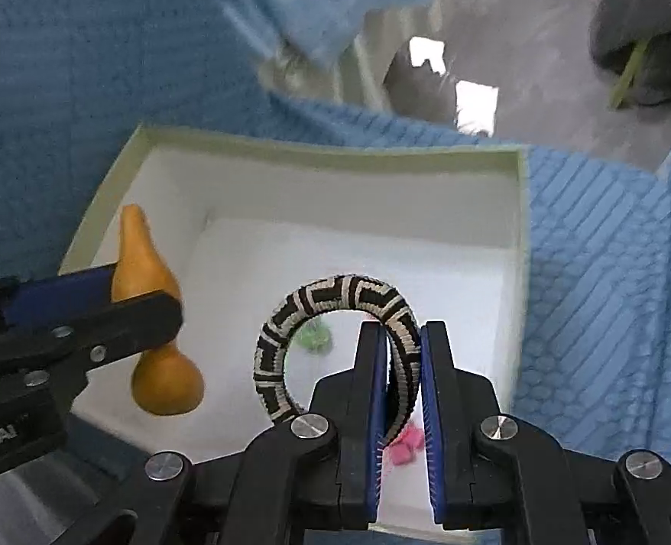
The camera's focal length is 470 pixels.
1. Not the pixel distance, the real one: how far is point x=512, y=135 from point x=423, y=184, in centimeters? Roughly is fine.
roughly 69cm
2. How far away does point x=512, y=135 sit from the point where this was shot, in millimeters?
roughly 831mm
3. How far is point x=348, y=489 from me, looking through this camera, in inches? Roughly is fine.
roughly 3in
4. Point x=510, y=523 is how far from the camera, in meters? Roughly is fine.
roughly 0.06m
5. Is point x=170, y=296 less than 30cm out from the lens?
yes
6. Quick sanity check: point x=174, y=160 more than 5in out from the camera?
yes
